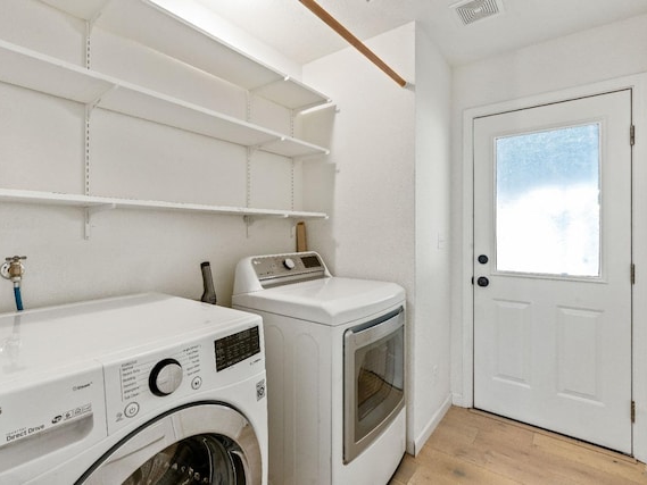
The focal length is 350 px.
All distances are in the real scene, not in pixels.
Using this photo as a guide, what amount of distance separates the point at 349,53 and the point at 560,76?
1.32 metres

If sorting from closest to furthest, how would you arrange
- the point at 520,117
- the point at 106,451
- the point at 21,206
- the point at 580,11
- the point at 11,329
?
the point at 106,451 → the point at 11,329 → the point at 21,206 → the point at 580,11 → the point at 520,117

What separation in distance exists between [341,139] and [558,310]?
175 centimetres

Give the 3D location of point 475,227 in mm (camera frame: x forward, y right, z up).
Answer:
(2478, 1078, 105)

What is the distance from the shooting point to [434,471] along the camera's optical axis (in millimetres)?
1856

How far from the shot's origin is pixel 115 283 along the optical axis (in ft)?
4.93

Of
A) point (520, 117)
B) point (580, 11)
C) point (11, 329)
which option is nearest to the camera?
point (11, 329)

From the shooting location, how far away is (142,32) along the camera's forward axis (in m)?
1.46

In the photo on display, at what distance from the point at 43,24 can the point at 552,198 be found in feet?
8.90

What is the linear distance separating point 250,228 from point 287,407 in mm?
1026

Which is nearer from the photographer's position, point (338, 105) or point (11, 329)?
point (11, 329)

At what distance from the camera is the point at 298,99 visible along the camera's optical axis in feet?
7.13

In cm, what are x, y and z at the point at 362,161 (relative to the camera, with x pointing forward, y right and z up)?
(217, 24, 50)

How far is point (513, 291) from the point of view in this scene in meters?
2.35

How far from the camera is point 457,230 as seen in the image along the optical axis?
8.34 feet

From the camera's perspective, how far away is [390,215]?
206 cm

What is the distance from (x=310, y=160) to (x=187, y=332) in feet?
5.49

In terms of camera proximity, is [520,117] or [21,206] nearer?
[21,206]

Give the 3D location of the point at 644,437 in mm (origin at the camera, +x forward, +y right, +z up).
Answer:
(1942, 1771, -1080)

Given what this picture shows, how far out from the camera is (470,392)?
2.51 metres

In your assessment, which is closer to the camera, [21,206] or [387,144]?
[21,206]

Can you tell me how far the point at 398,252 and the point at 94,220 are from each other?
1.51 metres

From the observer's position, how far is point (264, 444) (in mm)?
1130
